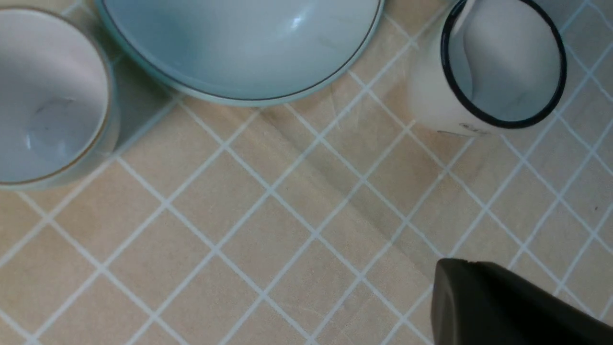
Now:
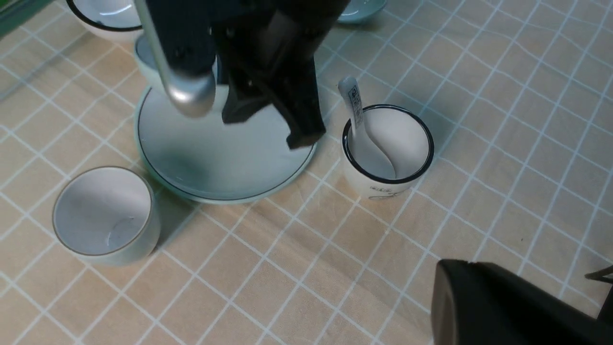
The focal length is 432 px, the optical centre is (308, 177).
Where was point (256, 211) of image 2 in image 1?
[267, 119]
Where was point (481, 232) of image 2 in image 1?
[552, 191]
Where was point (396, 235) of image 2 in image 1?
[451, 182]
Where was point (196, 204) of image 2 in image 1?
[176, 92]
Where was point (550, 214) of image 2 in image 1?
out of view
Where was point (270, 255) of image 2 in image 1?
[280, 188]
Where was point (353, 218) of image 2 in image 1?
[399, 150]
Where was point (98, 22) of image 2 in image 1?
out of view
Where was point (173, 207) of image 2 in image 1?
[137, 88]
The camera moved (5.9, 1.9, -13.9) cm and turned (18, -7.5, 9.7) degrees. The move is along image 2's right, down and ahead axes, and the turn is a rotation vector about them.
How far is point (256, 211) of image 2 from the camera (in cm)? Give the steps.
Same point in image 1: (267, 119)
Lens distortion: small
Without the rotation = (267, 119) rotated by (-18, 7.5, -9.7) degrees = (326, 258)
Shift in x = 326 - 256 = 70 px
Pixels from centre = 326 - 308 = 18 px
Depth = (focal length × move right - pixels from centre × move ahead) / shift = (432 × 5.9 - 18 × (-13.9)) / 70 = (2548.8 - (-250.2)) / 70 = 2799 / 70 = 40.0 cm
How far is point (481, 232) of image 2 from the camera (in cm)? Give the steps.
Same point in image 1: (552, 191)
Lens distortion: small
Without the rotation = (552, 191) rotated by (-18, 7.5, -9.7) degrees = (659, 286)
Shift in x = 659 - 481 = 178 px
Pixels from centre = 659 - 308 = 351 px
Depth = (focal length × move right - pixels from centre × move ahead) / shift = (432 × 5.9 - 351 × (-13.9)) / 178 = (2548.8 - (-4878.9)) / 178 = 7427.7 / 178 = 41.7 cm
